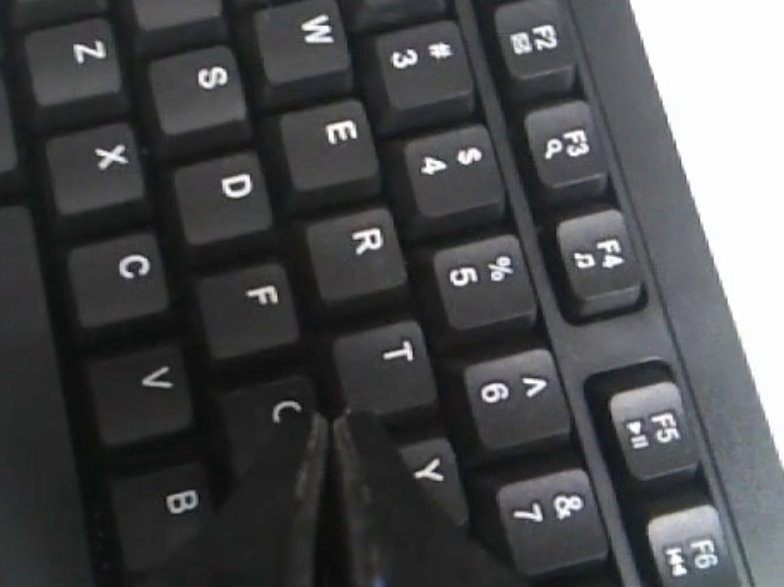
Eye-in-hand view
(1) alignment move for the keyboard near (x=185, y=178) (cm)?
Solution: left 2.3 cm, then up 4.2 cm
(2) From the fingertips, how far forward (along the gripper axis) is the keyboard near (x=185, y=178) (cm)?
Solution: 3.3 cm
